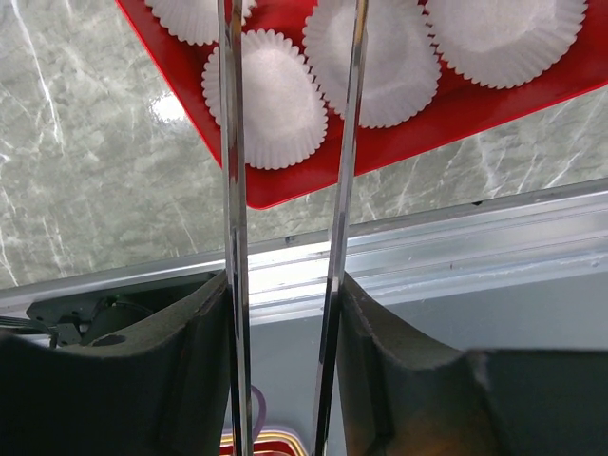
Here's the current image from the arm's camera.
Q1. Which way should the white paper cup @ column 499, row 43 slide to get closer to the centre of the photo, left or right?
A1. Left

Q2. Would turning the camera right reduce the error in centring the red box @ column 465, row 108?
A2. Yes

Q3. Would swinging the camera right bring the white paper cup closer to the middle of the image?
A3. Yes

